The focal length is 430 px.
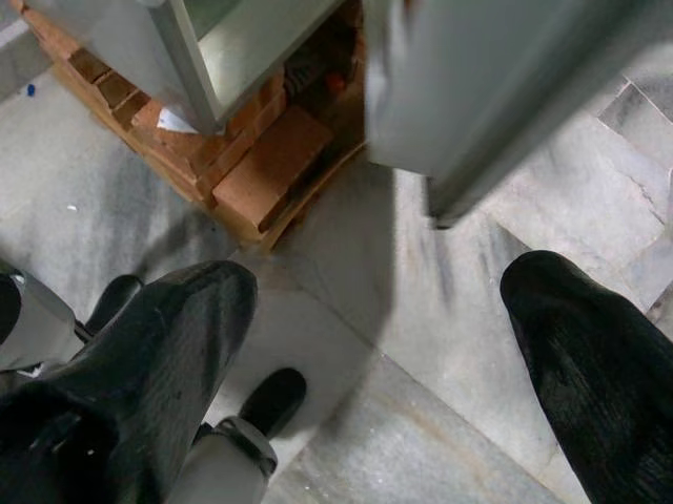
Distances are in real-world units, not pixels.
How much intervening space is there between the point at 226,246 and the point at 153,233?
0.117 metres

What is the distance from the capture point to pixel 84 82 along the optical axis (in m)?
0.575

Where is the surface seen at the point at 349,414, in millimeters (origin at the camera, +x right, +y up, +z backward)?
(19, -253, -644)

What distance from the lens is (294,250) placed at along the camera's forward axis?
26.93 inches

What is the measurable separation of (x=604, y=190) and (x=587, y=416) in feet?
2.708

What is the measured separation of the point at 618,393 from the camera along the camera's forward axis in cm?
6.5

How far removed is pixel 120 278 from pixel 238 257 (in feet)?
0.584

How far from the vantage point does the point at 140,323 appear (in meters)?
0.062

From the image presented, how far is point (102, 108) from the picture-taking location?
63.8 centimetres

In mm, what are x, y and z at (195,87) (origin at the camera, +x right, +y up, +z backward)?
(-131, 147, -388)

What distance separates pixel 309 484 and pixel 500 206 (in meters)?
0.540

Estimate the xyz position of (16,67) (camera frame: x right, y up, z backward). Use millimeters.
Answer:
(-529, 297, -697)

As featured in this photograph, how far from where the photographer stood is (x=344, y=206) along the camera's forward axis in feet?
2.317

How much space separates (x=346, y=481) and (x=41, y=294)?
0.475 m

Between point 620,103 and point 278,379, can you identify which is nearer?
point 278,379

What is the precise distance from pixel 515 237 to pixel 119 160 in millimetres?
680

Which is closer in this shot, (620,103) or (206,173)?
(206,173)

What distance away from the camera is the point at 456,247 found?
712 millimetres

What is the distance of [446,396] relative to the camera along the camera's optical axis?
0.659m

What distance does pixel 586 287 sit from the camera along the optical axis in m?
0.075
